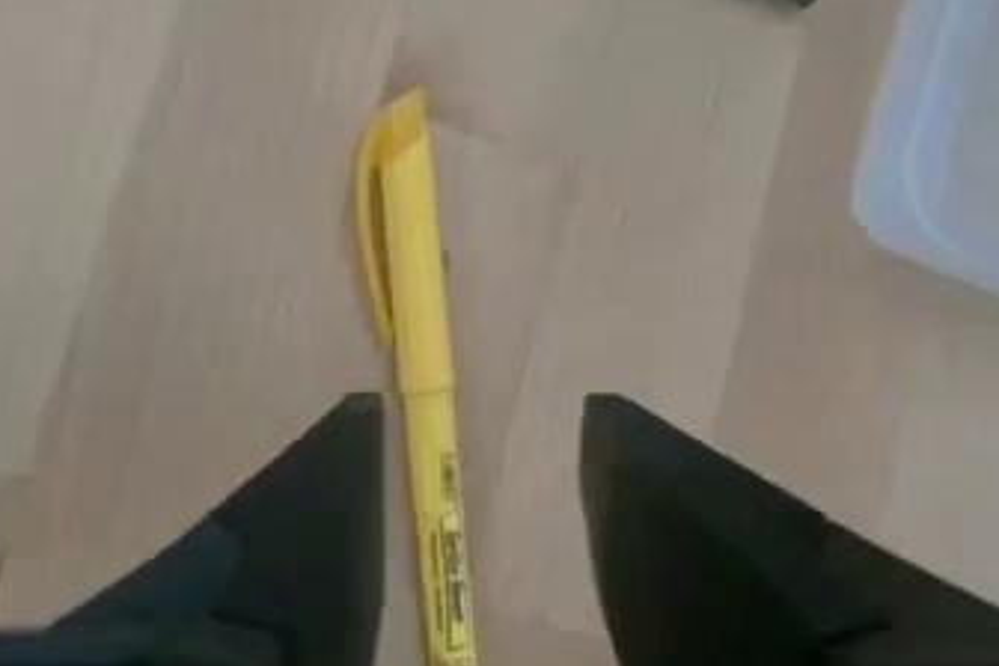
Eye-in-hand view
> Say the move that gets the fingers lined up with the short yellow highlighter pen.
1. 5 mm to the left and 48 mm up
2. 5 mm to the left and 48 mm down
2.
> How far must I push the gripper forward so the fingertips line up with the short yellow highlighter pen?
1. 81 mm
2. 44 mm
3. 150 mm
1.
